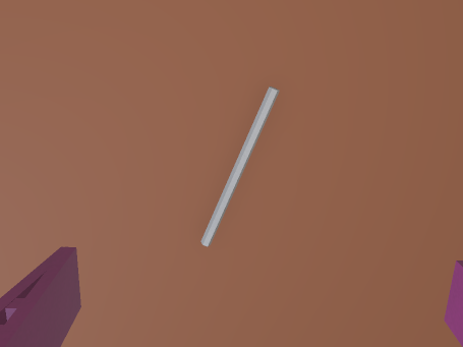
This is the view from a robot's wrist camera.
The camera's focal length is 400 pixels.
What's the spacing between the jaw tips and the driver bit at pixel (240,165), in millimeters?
Something like 66 millimeters.
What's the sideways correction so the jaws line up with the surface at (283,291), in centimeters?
My estimate is 1.6 centimeters to the right.
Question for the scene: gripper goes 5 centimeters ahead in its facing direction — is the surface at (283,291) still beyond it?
Yes.
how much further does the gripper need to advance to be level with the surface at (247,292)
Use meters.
0.069 meters in the pointing direction.
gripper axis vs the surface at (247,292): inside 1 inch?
No.
